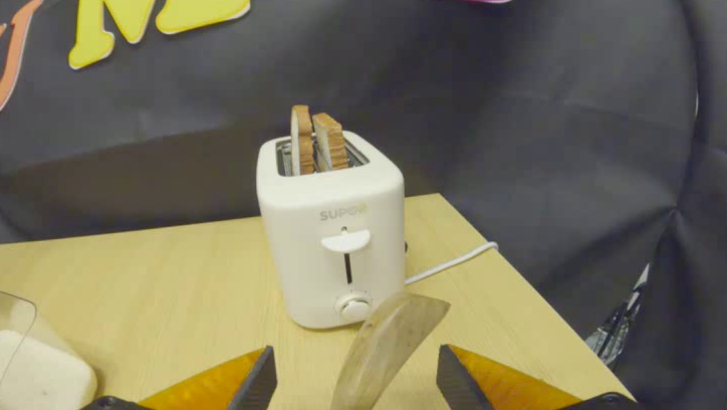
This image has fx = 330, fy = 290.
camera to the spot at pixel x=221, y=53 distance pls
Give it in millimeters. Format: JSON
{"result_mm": 376}
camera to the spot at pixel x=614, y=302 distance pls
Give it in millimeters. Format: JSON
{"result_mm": 470}
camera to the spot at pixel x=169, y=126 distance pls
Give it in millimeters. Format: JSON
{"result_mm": 417}
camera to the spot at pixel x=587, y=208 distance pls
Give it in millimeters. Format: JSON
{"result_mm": 450}
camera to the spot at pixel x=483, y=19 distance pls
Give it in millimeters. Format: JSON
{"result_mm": 367}
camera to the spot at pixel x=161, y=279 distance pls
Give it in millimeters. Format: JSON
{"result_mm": 365}
